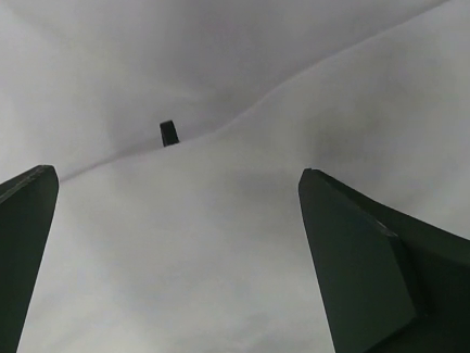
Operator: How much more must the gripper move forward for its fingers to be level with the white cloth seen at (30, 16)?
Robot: About 0.074m.
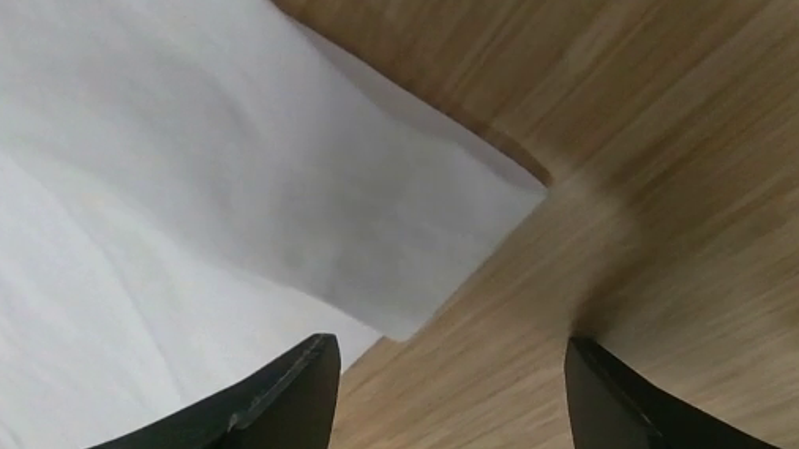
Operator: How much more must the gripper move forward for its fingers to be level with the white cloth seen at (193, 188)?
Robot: About 0.031m.
